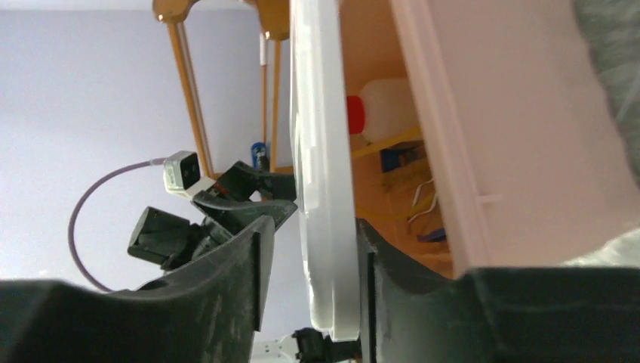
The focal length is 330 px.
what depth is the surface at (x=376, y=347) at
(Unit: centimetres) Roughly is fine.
9
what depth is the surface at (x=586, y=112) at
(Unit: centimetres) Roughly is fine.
18
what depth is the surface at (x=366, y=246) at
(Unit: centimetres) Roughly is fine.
11
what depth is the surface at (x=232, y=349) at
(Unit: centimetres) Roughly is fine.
10
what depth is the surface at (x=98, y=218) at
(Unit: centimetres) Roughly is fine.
81
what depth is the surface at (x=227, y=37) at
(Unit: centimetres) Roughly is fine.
80
